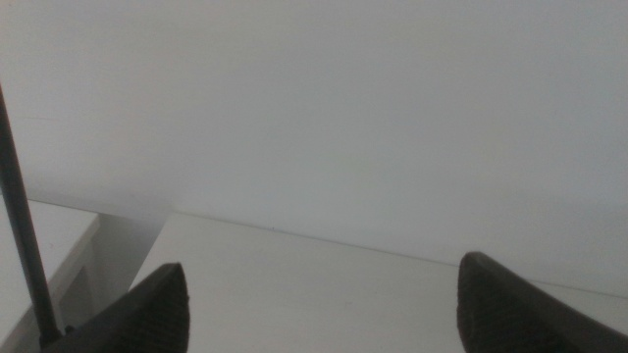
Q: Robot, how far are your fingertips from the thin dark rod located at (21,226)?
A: 36.5 cm
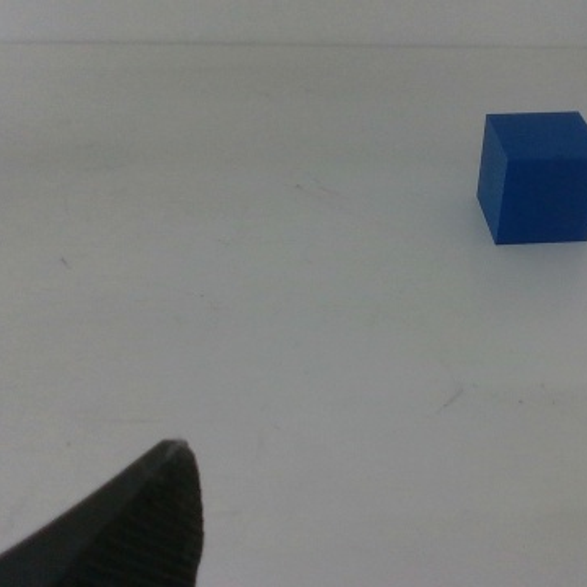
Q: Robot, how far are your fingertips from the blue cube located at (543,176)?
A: 26.7 cm
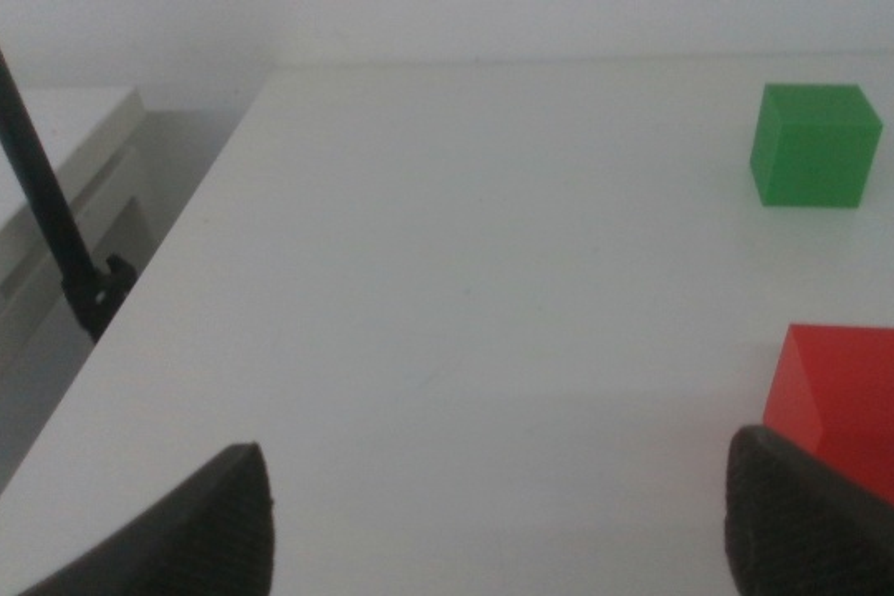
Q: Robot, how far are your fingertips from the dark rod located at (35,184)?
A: 34.1 cm
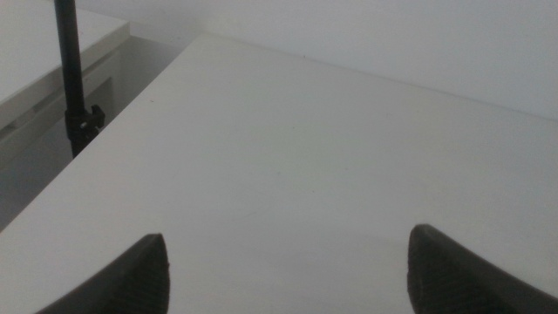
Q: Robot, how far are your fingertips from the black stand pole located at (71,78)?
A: 34.3 cm
